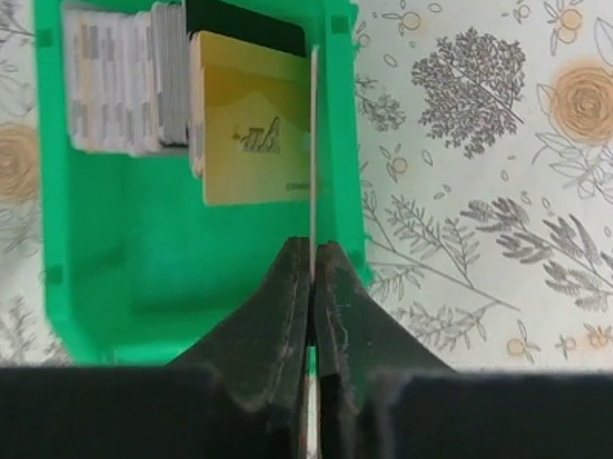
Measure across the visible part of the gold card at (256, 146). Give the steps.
True size ≈ 5.3 cm
Edges: (255, 75), (257, 203)
Apparent size = sqrt((257 - 255)^2 + (203 - 75)^2) = 128 px
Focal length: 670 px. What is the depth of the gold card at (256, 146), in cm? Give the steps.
Distance = focal length * true size / apparent size = 670 * 5.3 / 128 = 27.7 cm
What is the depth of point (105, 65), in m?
0.252
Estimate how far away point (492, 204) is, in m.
0.332
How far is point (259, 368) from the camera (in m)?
0.078
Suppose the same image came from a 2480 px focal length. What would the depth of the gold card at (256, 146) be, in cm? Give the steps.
Distance = focal length * true size / apparent size = 2480 * 5.3 / 128 = 102.7 cm
